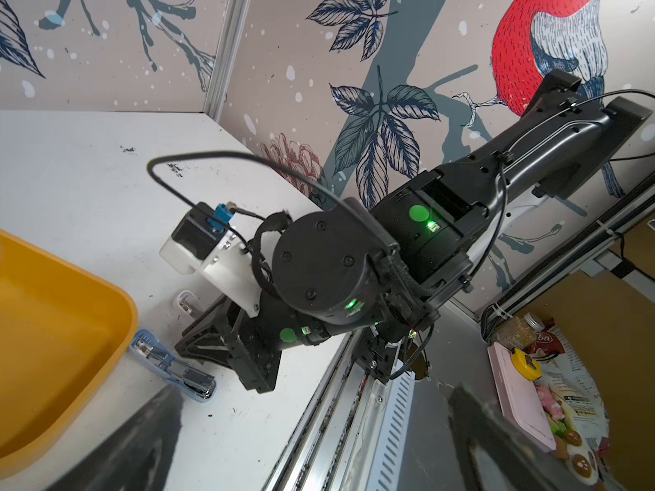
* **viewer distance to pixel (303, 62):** 71.9 centimetres
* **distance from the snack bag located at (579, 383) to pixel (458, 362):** 33.1 centimetres
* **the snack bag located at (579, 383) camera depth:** 68.8 centimetres
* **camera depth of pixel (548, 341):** 70.1 centimetres
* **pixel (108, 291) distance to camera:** 28.6 centimetres
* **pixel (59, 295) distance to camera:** 29.5 centimetres
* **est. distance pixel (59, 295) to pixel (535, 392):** 84.3 centimetres
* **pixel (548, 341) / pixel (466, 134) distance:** 50.9 centimetres
